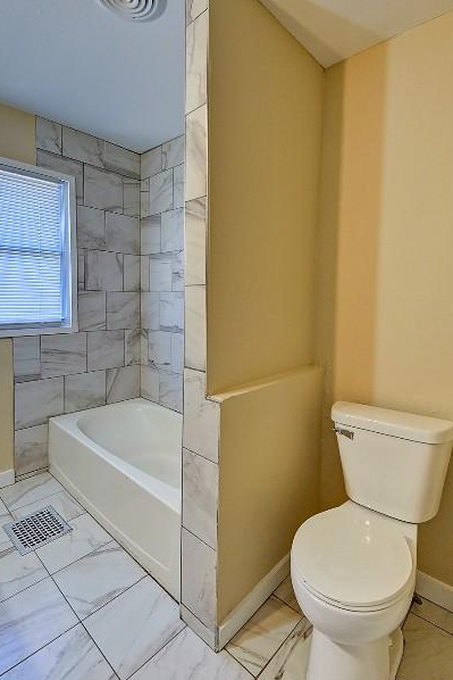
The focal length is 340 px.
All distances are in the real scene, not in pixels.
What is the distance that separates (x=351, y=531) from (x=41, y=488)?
1.98m

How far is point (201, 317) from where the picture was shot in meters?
1.19

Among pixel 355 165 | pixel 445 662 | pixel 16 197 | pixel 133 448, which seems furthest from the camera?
pixel 133 448

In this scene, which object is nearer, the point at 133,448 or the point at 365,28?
the point at 365,28

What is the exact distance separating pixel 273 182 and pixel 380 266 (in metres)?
0.62

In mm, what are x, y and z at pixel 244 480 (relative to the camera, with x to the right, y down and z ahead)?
(74, 534, 1321)

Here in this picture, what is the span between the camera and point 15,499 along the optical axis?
219 centimetres

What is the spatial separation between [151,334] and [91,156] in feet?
4.59

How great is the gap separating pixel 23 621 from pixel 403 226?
2.24 meters

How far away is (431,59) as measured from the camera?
1312 millimetres

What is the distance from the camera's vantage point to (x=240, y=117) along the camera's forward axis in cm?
123

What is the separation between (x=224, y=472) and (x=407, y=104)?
168 centimetres

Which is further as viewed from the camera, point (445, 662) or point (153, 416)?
point (153, 416)

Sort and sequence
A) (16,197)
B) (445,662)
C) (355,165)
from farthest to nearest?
(16,197)
(355,165)
(445,662)

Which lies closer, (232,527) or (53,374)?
(232,527)

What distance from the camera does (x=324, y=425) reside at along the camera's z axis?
5.84 feet

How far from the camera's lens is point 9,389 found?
7.46 ft

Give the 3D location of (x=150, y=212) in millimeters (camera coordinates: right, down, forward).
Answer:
(-607, -1038, 2741)

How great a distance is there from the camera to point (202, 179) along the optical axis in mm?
1138

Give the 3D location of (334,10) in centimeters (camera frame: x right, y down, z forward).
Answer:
(43, -132, 129)

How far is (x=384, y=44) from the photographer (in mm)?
1427

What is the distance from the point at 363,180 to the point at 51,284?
211cm

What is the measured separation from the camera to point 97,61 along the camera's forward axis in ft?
5.57
